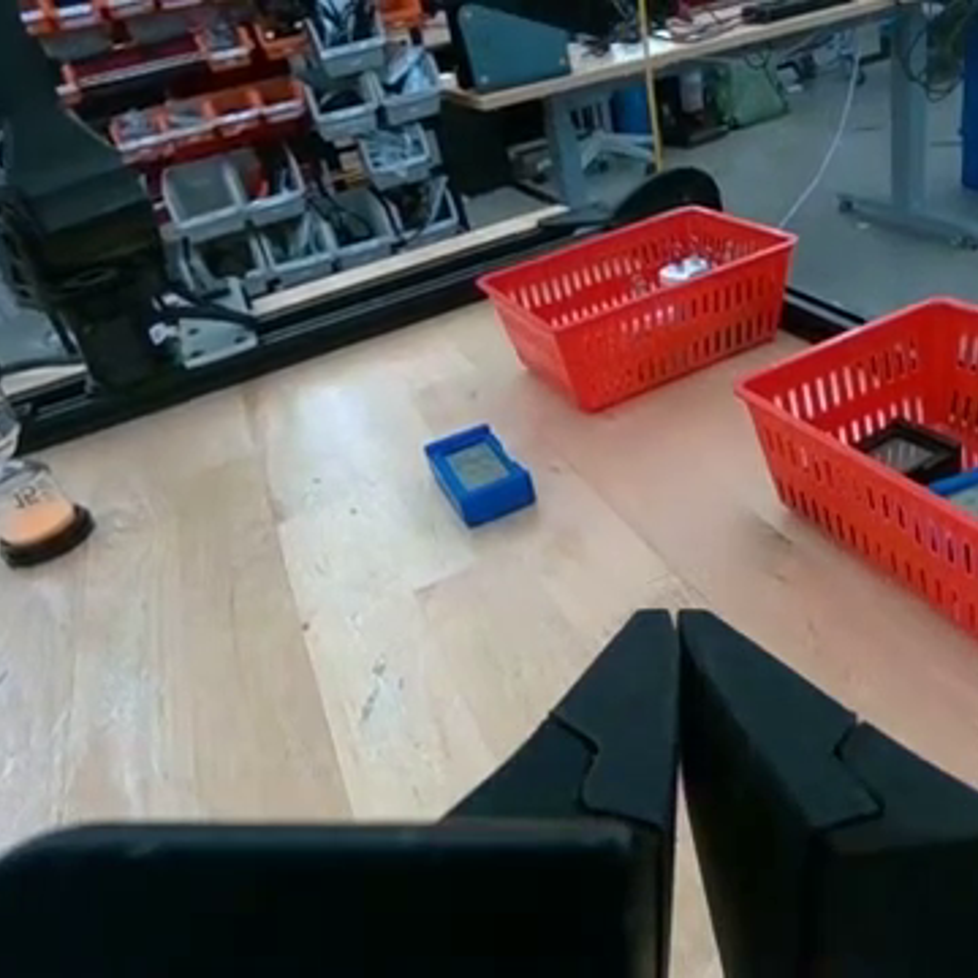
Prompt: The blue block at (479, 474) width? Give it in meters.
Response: I'd estimate 0.039 m.

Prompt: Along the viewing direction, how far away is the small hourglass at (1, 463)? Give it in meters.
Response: Depth: 0.440 m.

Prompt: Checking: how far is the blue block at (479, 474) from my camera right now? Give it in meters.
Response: Around 0.417 m.

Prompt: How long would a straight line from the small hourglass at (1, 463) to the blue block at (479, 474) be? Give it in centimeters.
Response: Straight line: 24.6 cm.

